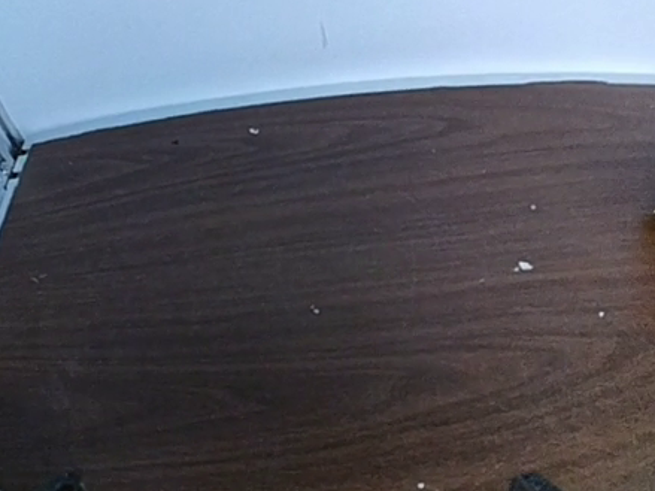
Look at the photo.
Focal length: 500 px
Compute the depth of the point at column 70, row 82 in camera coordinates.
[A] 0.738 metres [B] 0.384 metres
B
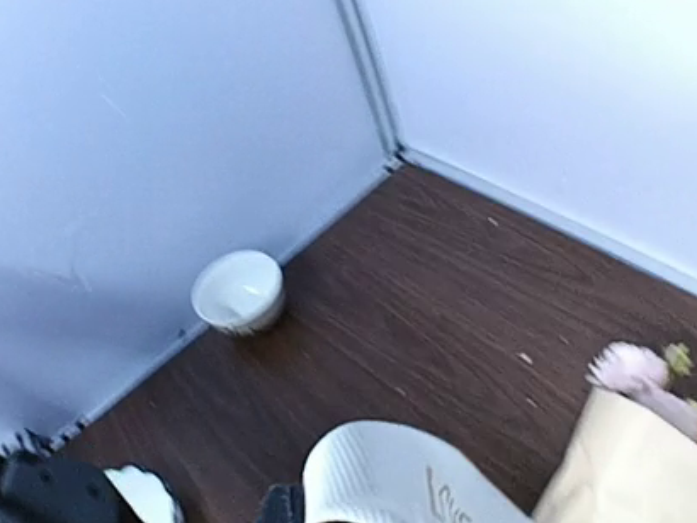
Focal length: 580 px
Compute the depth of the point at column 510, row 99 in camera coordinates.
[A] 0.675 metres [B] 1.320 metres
A
